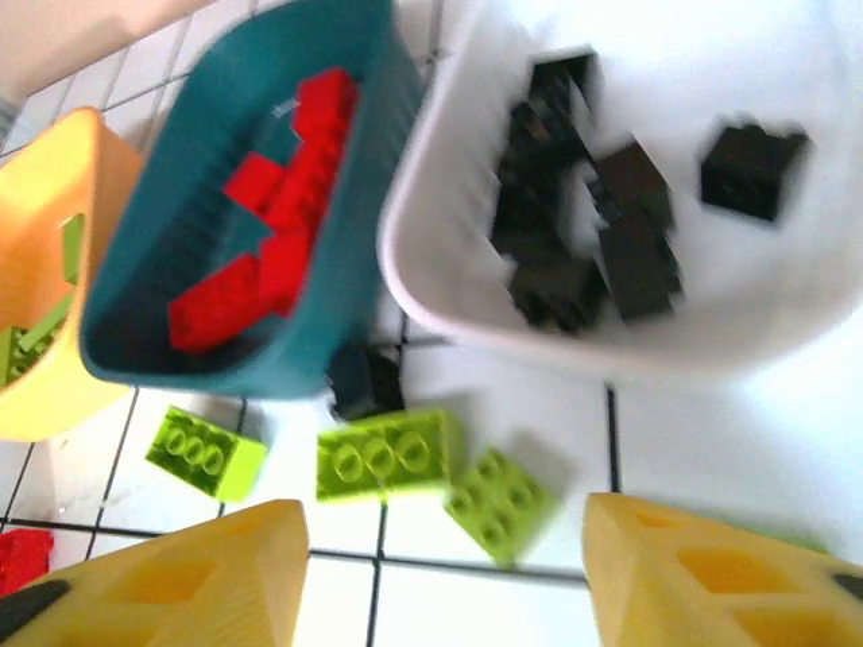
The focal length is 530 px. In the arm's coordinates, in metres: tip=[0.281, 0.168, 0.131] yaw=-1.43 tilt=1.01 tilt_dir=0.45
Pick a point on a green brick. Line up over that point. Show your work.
Green brick: pixel (499, 504)
Where the gripper would land: (594, 563)
Error right in the image ≈ -0.027 m
Error up in the image ≈ 0.020 m
Image right, in the arm's axes = (cos(yaw), sin(yaw)) = (cos(-1.43), sin(-1.43)) = (0.140, -0.990)
Image up, in the arm's axes = (-sin(yaw), cos(yaw)) = (0.990, 0.140)
Move = error right * image right + error up * image up = -0.027 * (0.140, -0.990) + 0.020 * (0.990, 0.140) = (0.016, 0.030) m
New position = tip + move = (0.281, 0.168) + (0.016, 0.030) = (0.297, 0.198) m
Length of the move = sqrt(0.016^2 + 0.030^2) = 0.034 m
Lined up already (within 0.02 m)? 0.034 >= 0.02, so no
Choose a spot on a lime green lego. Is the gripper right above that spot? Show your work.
Lime green lego: pixel (220, 461)
Where the gripper would land: (594, 563)
Error right in the image ≈ -0.171 m
Error up in the image ≈ 0.052 m
Image right, in the arm's axes = (cos(yaw), sin(yaw)) = (cos(-1.43), sin(-1.43)) = (0.140, -0.990)
Image up, in the arm's axes = (-sin(yaw), cos(yaw)) = (0.990, 0.140)
Move = error right * image right + error up * image up = -0.171 * (0.140, -0.990) + 0.052 * (0.990, 0.140) = (0.028, 0.177) m
New position = tip + move = (0.281, 0.168) + (0.028, 0.177) = (0.309, 0.345) m
Length of the move = sqrt(0.028^2 + 0.177^2) = 0.179 m
Lined up (within 0.02 m)? 0.179 >= 0.02, so no
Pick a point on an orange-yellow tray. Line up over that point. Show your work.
Orange-yellow tray: pixel (49, 401)
Where the gripper would land: (594, 563)
Error right in the image ≈ -0.298 m
Error up in the image ≈ 0.097 m
Image right, in the arm's axes = (cos(yaw), sin(yaw)) = (cos(-1.43), sin(-1.43)) = (0.140, -0.990)
Image up, in the arm's axes = (-sin(yaw), cos(yaw)) = (0.990, 0.140)
Move = error right * image right + error up * image up = -0.298 * (0.140, -0.990) + 0.097 * (0.990, 0.140) = (0.054, 0.309) m
New position = tip + move = (0.281, 0.168) + (0.054, 0.309) = (0.335, 0.477) m
Length of the move = sqrt(0.054^2 + 0.309^2) = 0.314 m
Lined up already (within 0.02 m)? 0.314 >= 0.02, so no
